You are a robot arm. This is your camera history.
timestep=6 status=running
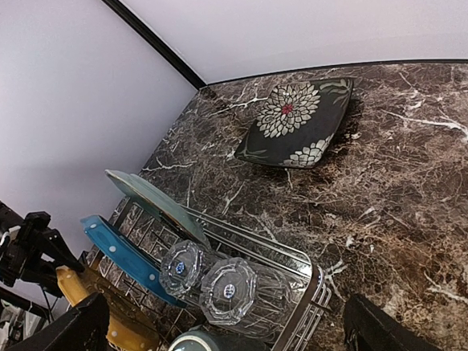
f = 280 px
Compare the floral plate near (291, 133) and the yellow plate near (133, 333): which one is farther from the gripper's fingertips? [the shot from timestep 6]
The floral plate.

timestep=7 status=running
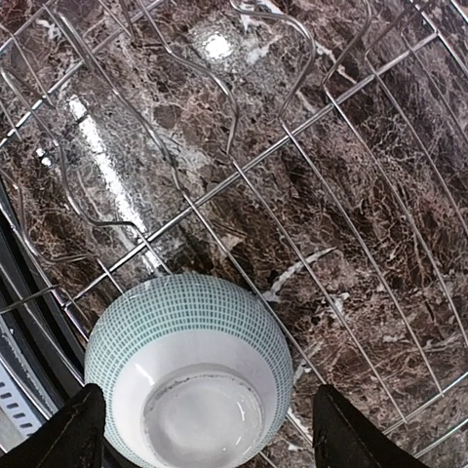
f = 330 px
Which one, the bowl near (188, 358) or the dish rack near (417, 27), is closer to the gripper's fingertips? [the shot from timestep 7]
The bowl.

